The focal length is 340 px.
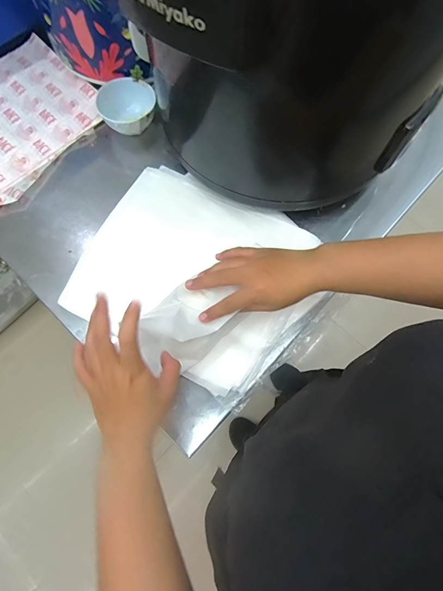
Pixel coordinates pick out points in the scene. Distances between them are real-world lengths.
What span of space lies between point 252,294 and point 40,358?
3.703 feet

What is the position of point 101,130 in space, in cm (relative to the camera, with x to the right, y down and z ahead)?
(-20.1, -27.7, 56.5)

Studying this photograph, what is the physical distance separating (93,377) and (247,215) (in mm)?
315

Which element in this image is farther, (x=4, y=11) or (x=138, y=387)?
(x=4, y=11)

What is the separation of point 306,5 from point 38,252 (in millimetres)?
458

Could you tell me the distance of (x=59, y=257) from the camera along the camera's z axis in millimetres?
495

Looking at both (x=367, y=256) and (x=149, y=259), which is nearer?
(x=367, y=256)

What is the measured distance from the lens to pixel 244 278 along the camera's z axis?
1.250 feet

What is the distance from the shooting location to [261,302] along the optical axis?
383mm

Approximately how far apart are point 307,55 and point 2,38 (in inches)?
22.85

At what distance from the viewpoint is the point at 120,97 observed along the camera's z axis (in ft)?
1.804

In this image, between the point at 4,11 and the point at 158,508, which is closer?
the point at 158,508

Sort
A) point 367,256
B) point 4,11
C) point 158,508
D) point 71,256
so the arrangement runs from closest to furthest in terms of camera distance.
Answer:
point 158,508 → point 367,256 → point 71,256 → point 4,11

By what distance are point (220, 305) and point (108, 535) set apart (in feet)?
0.783

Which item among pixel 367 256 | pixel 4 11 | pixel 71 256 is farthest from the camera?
pixel 4 11

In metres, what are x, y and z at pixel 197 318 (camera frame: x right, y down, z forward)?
(-0.029, 0.028, 0.405)

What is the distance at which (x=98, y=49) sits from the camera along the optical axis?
1.681 ft

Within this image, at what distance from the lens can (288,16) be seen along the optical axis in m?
0.375

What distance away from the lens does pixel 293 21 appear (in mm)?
377

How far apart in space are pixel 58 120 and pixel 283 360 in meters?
0.540

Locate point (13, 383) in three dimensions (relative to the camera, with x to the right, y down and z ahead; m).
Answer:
(-0.727, 0.307, 1.176)

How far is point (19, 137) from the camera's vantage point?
56.2cm

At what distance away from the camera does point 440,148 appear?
0.549 metres
